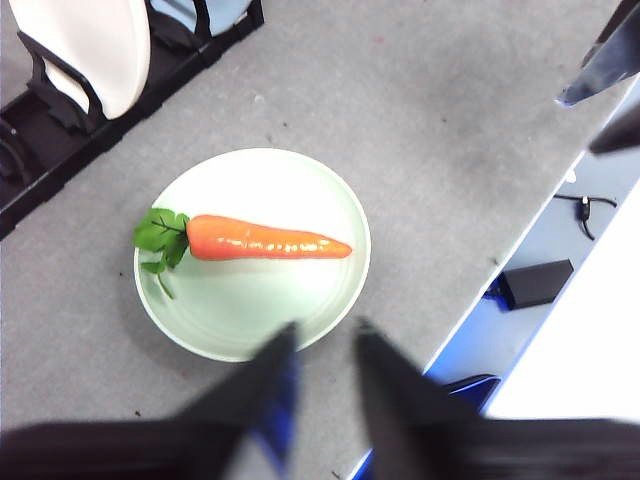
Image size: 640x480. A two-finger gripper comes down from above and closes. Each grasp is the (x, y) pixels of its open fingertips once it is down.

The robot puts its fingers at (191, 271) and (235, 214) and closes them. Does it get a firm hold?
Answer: Yes

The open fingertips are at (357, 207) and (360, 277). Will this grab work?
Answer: No

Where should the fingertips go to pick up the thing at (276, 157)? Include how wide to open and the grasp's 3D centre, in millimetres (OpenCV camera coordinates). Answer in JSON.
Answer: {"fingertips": [[222, 282], [266, 214]], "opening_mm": 73, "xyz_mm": [-72, 6, 396]}

